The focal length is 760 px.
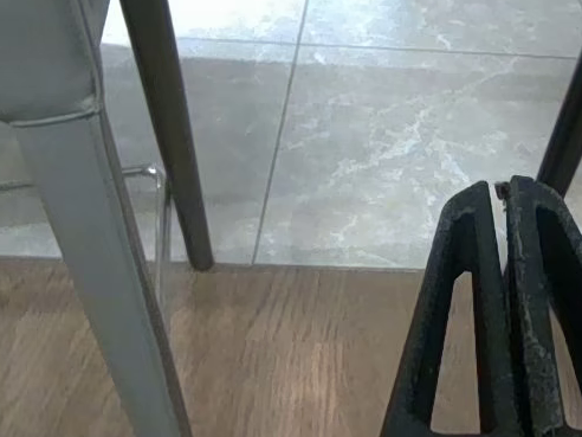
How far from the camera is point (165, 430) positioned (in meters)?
0.570

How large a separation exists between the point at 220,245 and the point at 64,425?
306 mm

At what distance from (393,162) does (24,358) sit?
1.881ft

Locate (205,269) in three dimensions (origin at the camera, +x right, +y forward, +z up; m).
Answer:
(-0.105, 1.036, -0.067)

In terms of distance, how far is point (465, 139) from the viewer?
122.1cm

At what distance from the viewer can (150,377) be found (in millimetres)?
529

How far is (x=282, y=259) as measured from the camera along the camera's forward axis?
104.4cm

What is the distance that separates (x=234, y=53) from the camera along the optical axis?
4.745 ft

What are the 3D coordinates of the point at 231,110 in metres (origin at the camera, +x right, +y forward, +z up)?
(-0.091, 1.310, 0.177)

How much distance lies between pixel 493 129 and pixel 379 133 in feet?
0.633

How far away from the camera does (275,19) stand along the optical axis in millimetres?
1533

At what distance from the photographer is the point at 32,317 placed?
996 mm

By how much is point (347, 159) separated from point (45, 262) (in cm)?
44.6

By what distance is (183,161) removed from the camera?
2.953 feet

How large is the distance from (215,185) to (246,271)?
18.8 cm

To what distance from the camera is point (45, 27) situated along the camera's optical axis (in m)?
0.366

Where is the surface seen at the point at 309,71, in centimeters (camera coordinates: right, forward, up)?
(3.8, 139.0, 26.2)
